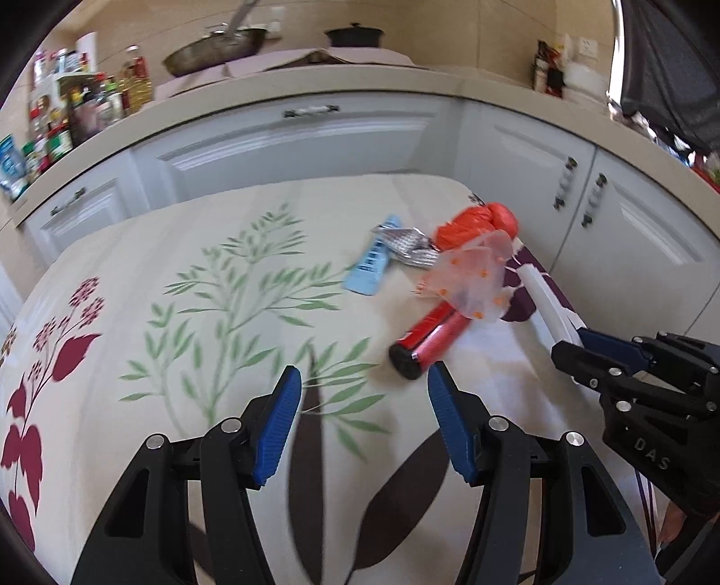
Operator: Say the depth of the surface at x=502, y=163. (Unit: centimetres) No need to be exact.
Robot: 55cm
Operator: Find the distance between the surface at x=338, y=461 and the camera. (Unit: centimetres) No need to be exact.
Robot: 11cm
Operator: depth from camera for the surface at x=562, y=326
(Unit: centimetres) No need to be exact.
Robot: 14cm
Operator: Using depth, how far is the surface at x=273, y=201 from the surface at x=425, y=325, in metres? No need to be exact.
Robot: 0.25m
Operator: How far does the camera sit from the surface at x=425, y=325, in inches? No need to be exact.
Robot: 6in
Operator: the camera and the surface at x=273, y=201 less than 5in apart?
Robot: no
